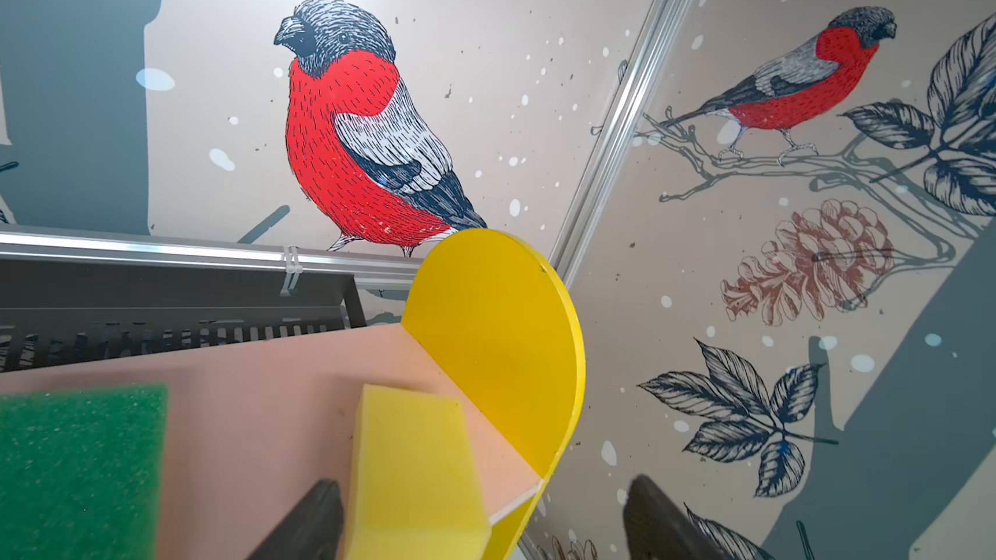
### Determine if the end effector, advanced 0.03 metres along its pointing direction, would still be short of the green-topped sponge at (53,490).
yes

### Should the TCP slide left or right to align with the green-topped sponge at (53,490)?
left

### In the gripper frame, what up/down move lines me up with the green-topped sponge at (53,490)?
down 0.057 metres

